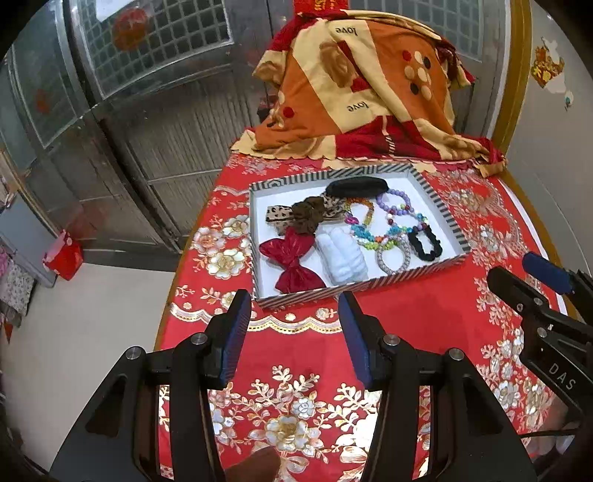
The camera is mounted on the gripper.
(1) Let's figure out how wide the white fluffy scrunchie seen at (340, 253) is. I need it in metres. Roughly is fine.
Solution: The breadth of the white fluffy scrunchie seen at (340, 253) is about 0.05 m.
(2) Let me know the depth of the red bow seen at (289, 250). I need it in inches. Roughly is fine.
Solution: Along the camera's viewing axis, the red bow seen at (289, 250) is 13 in out.
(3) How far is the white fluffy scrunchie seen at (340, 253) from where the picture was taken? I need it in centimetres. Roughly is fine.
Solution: The distance between the lens and the white fluffy scrunchie seen at (340, 253) is 30 cm.
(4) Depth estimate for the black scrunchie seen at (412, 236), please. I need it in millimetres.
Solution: The black scrunchie seen at (412, 236) lies at roughly 329 mm from the camera.
